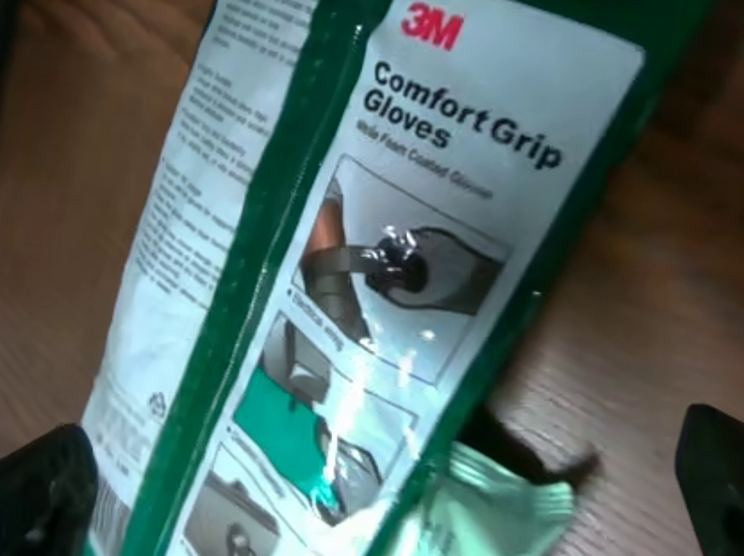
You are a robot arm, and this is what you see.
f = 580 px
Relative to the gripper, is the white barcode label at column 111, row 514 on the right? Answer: No.
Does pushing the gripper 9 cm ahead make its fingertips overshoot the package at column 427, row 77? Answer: Yes.
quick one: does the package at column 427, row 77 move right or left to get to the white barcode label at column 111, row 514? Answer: left
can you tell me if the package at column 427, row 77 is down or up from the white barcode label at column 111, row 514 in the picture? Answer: up
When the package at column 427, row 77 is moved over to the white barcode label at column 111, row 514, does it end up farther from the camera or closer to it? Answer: farther
